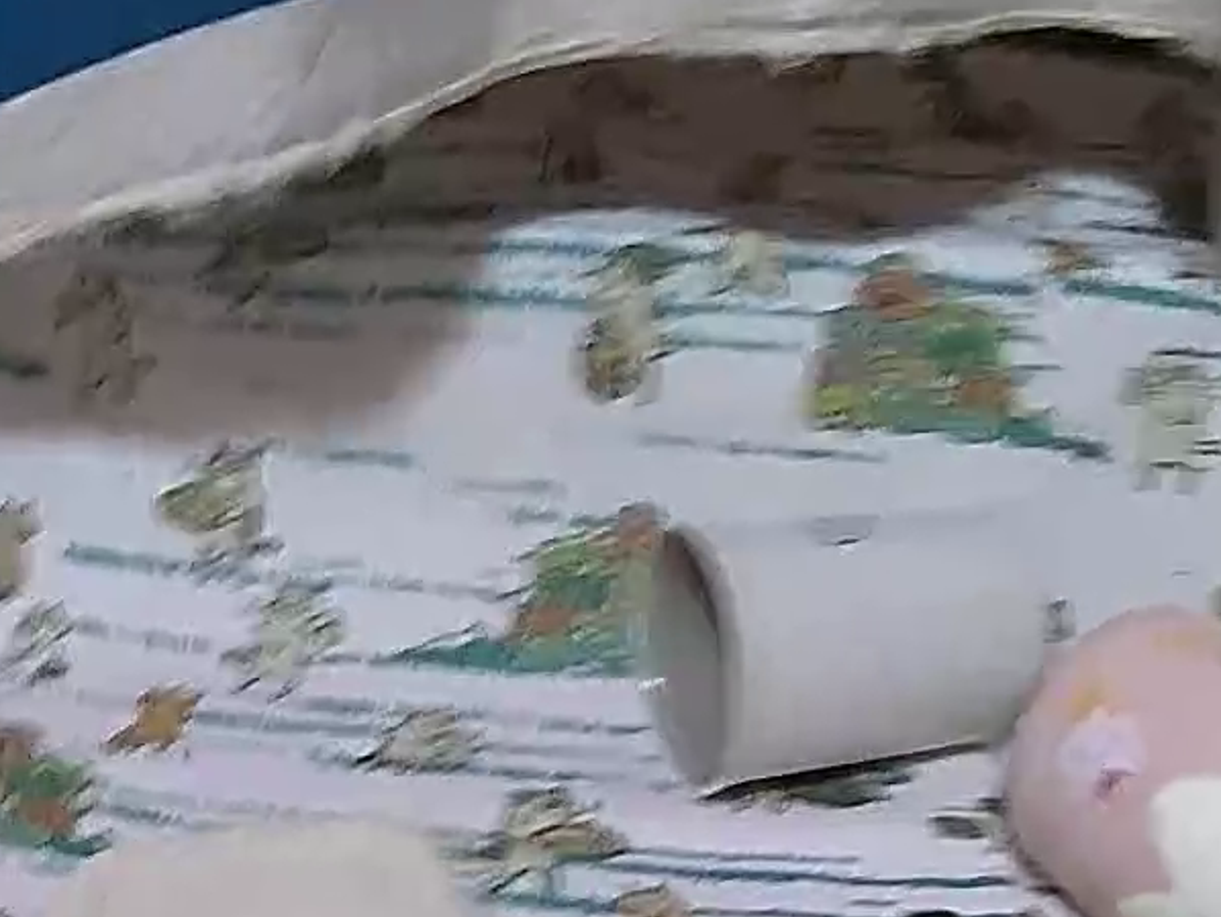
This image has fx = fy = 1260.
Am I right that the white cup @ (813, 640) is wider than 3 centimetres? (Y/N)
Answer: Y
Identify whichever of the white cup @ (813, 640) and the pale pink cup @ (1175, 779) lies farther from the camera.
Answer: the white cup
